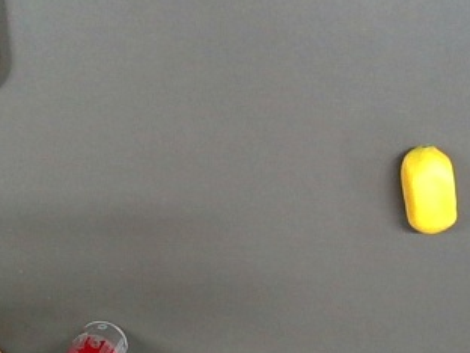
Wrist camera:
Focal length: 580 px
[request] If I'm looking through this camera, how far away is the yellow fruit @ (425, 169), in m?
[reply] about 0.513 m
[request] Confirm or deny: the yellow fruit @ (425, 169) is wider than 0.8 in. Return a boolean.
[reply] true
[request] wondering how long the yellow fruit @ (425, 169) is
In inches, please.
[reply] about 3.1 in
